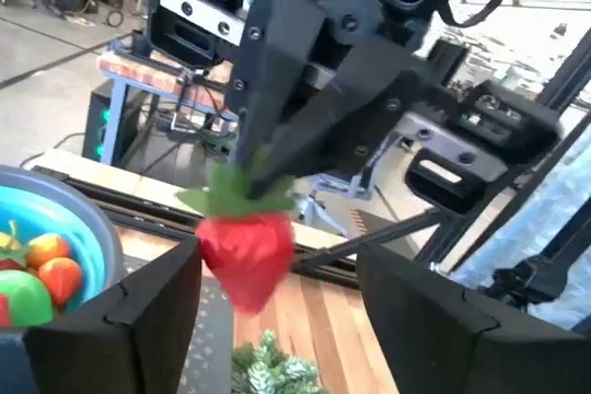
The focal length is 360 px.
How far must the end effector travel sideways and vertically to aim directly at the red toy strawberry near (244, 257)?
0.5 inches left and 0.2 inches up
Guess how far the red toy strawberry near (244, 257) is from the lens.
roughly 4.1 inches
